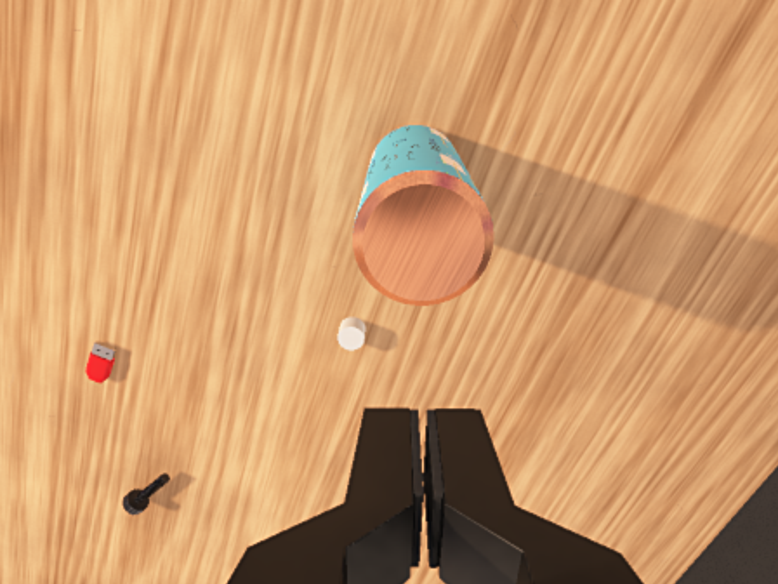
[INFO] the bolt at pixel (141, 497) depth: 42.0 centimeters
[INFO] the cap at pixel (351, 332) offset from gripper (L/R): left by 3.3 centimeters
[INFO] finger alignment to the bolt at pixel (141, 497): left by 20.4 centimeters and down by 24.8 centimeters
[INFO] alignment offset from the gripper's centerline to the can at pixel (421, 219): right by 0.4 centimeters and up by 1.7 centimeters
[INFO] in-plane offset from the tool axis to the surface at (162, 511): left by 19.8 centimeters and down by 27.7 centimeters
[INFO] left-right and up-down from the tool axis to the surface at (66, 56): left by 18.6 centimeters and up by 6.5 centimeters
